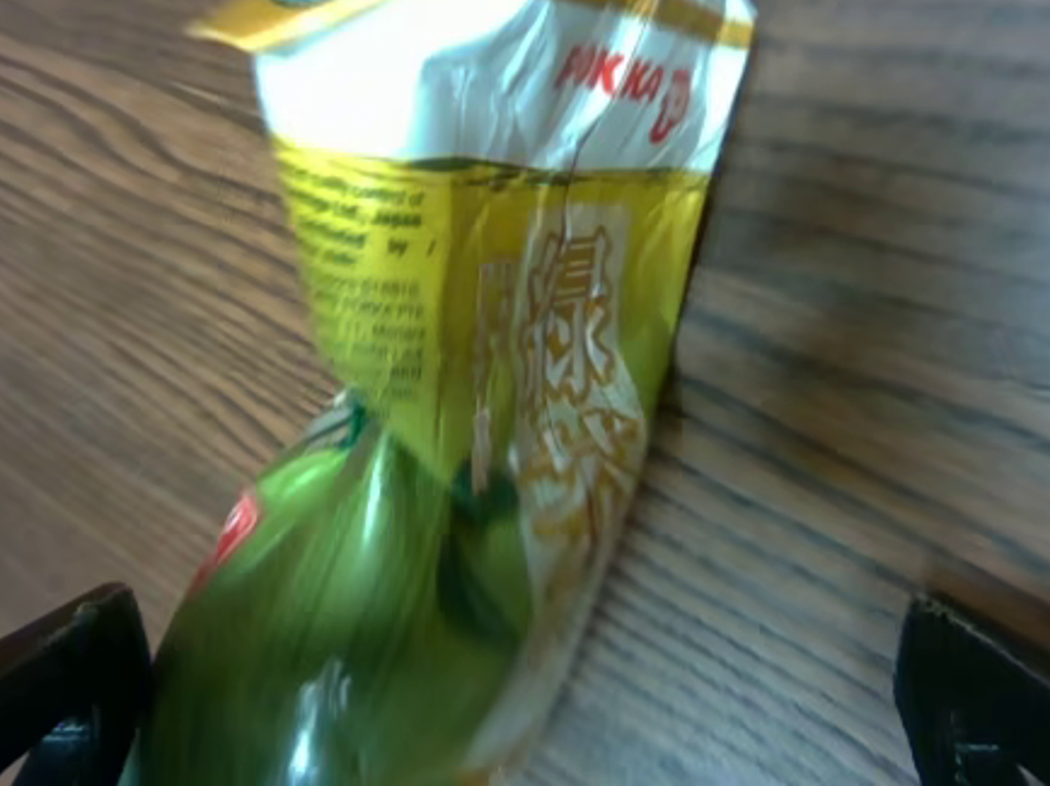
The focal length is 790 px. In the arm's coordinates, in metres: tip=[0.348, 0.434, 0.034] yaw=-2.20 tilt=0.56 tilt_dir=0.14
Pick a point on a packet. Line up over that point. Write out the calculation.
Packet: at (497, 51)
Where the gripper would land: (518, 635)
Error right in the image ~ 0.007 m (measured parallel to the ground, though from here the point appears left of the landing spot)
Error up in the image ~ 0.062 m
Image right, in the arm's axes = (cos(yaw), sin(yaw)) = (cos(-2.20), sin(-2.20)) = (-0.589, -0.808)
Image up, in the arm's axes = (-sin(yaw), cos(yaw)) = (0.808, -0.589)
Move = error right * image right + error up * image up = 0.007 * (-0.589, -0.808) + 0.062 * (0.808, -0.589) = (0.046, -0.042) m
Goal = tip + move = (0.348, 0.434) + (0.046, -0.042) = (0.394, 0.392) m
Distance to move = sqrt(0.046**2 + (-0.042)**2) = 0.062 m
Lined up already (within 0.02 m)? 0.062 >= 0.02, so no
